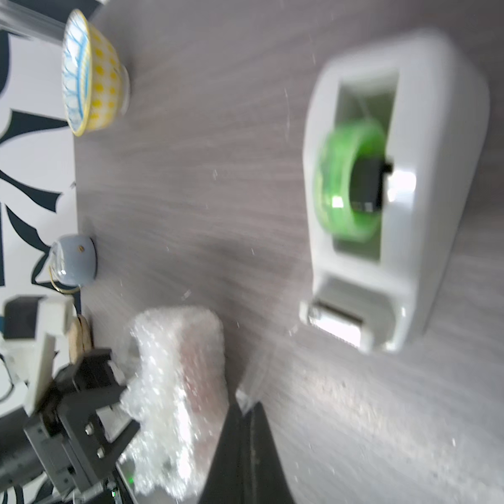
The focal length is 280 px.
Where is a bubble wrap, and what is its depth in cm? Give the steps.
Pixel: (174, 396)
Endpoints: (121, 405), (227, 401)
Size in the image = sqrt((227 - 121)**2 + (405 - 401)**2) = 106 px
Real size ~ 8.1 cm
Distance from the camera = focal length * real size / size in the image = 280 * 8.1 / 106 = 21.4 cm
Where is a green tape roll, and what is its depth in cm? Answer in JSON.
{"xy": [356, 140], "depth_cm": 10.6}
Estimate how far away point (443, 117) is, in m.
0.093
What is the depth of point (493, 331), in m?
0.120
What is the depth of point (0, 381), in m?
0.602
